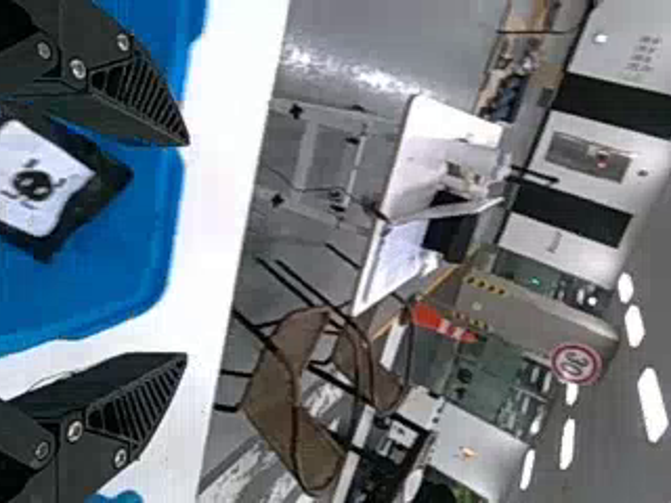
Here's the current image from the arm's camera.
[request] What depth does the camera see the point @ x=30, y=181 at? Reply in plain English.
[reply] The camera is 0.9ft from the point @ x=30, y=181.
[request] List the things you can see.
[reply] Gripper fingers, blue tray, black and white item, white tables, brown chairs, orange cone, round sign, cabinets, ceiling lights
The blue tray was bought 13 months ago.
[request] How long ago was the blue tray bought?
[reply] 13 months ago
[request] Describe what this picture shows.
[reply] A sideways view of a workshop-like room with tables, chairs and equipment, with black gripper fingers above a blue tray on a white surface at the left.
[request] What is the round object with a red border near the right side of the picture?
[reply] A sign with the number 30
